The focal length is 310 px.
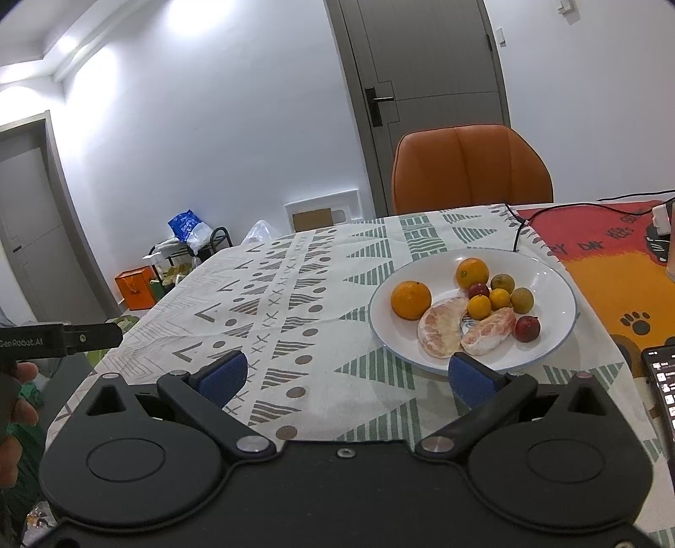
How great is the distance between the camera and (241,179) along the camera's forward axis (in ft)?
6.06

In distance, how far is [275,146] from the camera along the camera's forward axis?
5.672 feet

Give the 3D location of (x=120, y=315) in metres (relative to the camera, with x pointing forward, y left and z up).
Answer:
(2.294, 2.040, -0.342)

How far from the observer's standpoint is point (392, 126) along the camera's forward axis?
1601 millimetres

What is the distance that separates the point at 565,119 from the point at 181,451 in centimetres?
141.2

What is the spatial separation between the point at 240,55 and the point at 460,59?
1277 millimetres

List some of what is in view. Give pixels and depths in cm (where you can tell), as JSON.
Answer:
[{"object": "phone", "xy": [662, 388]}, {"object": "red fruit", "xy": [527, 329], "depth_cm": 24.9}]

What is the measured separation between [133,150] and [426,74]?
2.04 m

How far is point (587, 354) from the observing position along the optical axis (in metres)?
0.22

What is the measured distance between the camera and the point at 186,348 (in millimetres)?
378

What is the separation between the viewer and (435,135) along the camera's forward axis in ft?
2.68

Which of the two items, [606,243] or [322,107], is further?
[322,107]

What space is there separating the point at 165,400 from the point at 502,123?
1939 mm

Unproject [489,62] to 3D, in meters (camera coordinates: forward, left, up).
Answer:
(1.326, -0.804, 1.214)

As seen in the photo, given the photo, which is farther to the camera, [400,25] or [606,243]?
[400,25]

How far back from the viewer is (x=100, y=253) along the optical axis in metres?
2.17

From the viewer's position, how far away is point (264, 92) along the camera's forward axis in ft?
5.14

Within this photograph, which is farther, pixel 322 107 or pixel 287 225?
pixel 287 225
